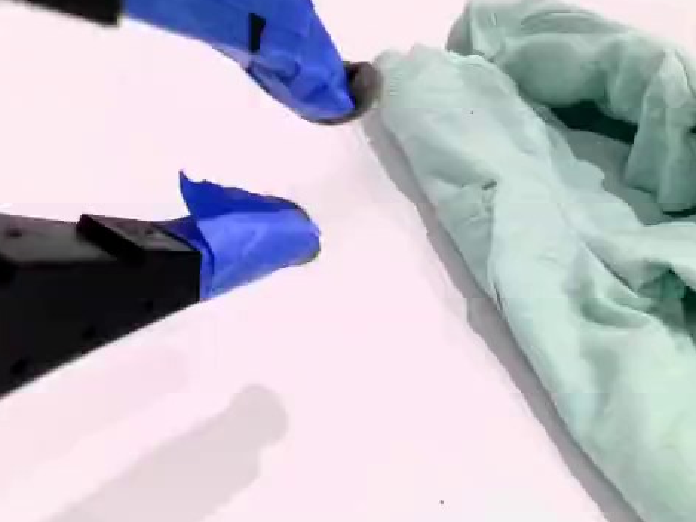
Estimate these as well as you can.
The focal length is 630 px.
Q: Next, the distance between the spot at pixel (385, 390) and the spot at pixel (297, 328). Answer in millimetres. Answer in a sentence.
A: The distance is about 27 millimetres.
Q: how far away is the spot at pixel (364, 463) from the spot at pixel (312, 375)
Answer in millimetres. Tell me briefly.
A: About 24 millimetres apart.
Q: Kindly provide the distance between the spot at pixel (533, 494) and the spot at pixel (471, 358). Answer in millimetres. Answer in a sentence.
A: My estimate is 32 millimetres.
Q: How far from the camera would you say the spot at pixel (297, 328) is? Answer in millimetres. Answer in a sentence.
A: The depth is 146 millimetres.
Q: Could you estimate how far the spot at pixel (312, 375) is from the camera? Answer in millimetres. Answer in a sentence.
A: I'd say 135 millimetres.
